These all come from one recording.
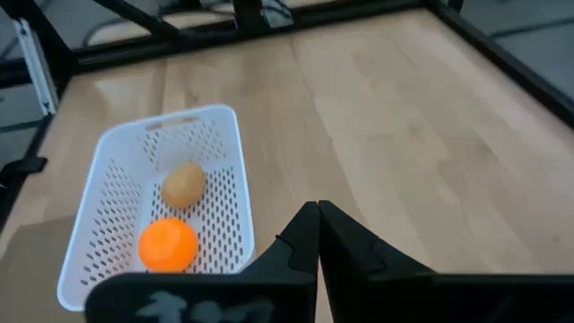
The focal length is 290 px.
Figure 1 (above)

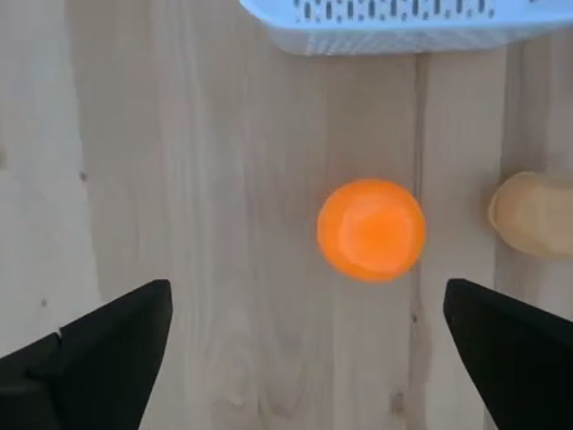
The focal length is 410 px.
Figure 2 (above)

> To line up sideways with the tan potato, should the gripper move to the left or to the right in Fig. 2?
right
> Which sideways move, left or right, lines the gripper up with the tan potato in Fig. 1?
left
